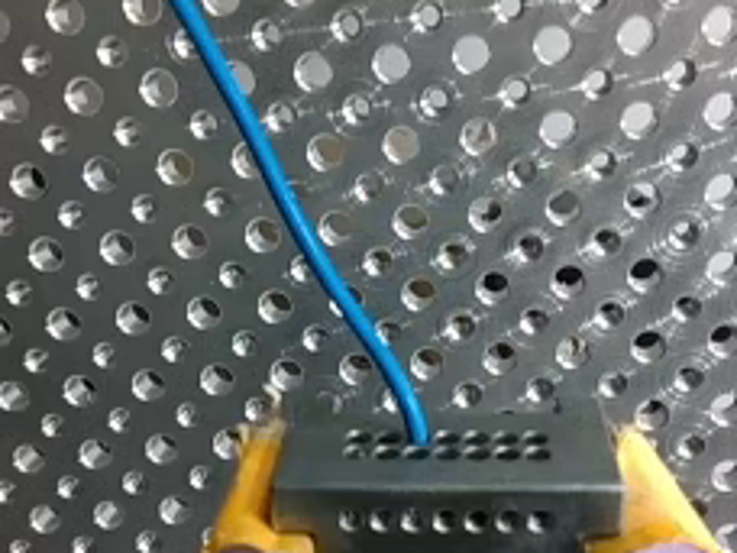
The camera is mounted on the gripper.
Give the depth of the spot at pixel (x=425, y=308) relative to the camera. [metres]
The camera is 0.26 metres from the spot at pixel (x=425, y=308).
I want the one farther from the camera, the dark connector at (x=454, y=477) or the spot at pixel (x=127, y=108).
The spot at pixel (x=127, y=108), it's more distant.
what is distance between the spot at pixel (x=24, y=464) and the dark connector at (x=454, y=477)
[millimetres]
Around 202 millimetres.
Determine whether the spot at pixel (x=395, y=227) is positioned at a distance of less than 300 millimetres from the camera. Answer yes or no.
yes
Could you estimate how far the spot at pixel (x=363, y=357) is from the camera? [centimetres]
It's 27 centimetres away.
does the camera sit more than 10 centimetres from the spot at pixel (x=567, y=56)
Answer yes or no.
yes
